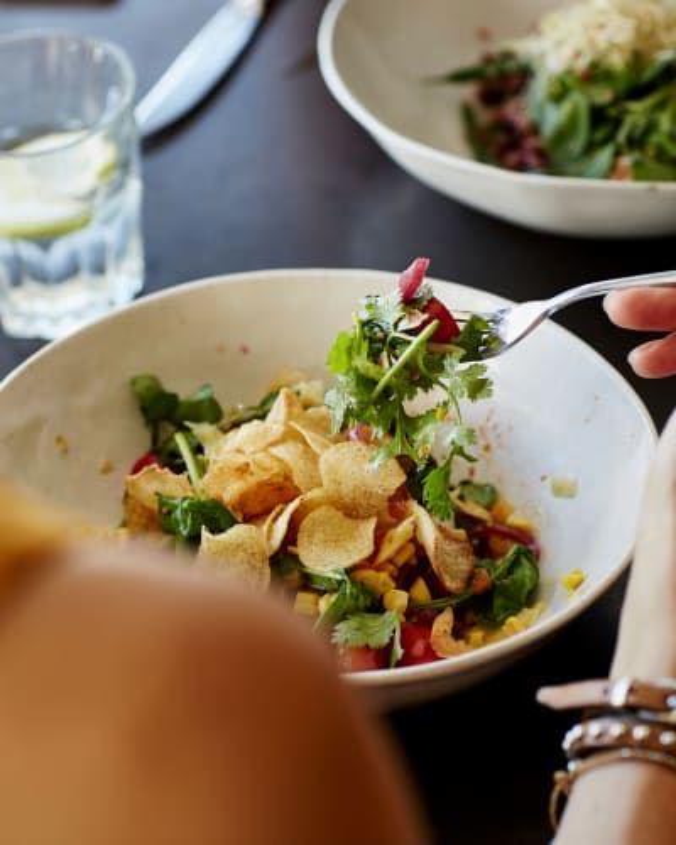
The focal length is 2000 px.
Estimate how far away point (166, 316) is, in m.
0.79
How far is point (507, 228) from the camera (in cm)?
92.2
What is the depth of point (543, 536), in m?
0.73
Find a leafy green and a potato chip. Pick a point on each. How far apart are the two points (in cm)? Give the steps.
Leafy green: at (404, 379), depth ≈ 67.9 cm
Potato chip: at (249, 482), depth ≈ 70.6 cm
Offset across the image ≈ 6.5 cm
Depth offset = 70.6 - 67.9 = 2.7 cm
Total distance = sqrt(offset across the image^2 + depth offset^2) = sqrt(6.5^2 + 2.7^2) = 7.0 cm
